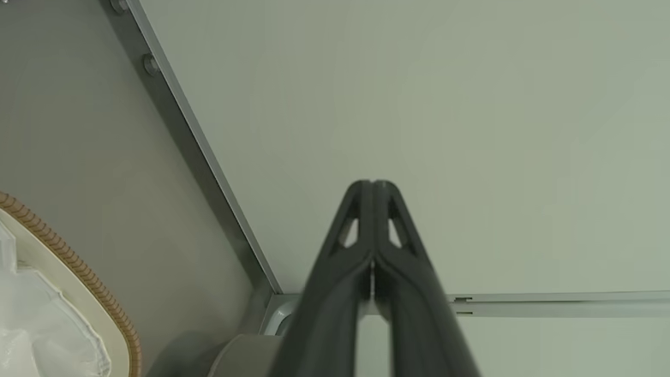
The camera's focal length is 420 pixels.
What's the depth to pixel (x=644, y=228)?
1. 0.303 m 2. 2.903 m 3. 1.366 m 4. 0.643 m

4

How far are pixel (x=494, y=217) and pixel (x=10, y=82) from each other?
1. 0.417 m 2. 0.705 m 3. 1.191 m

2

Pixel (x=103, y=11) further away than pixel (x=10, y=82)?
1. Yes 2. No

1

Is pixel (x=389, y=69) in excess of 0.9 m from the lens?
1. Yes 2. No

2

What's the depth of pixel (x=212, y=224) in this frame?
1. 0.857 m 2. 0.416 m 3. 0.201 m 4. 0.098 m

1

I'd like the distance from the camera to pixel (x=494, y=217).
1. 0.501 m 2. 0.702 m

2

